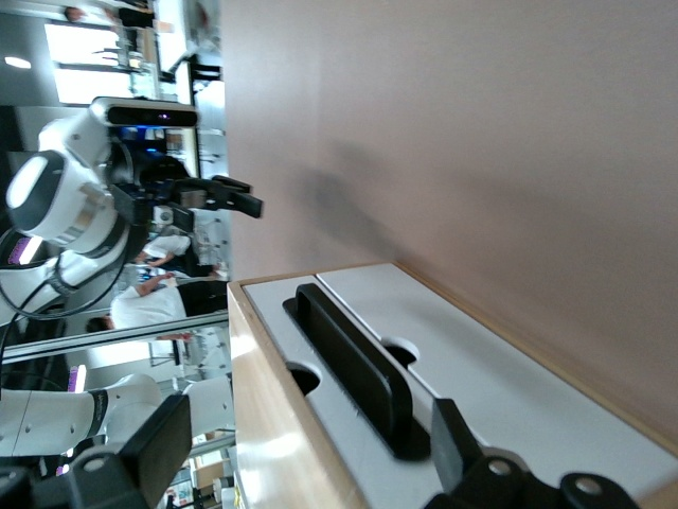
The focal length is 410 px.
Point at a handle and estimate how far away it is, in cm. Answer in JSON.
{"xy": [350, 355], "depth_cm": 29.0}
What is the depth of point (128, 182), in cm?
49.5
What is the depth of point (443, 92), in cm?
39.3
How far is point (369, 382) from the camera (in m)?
0.265
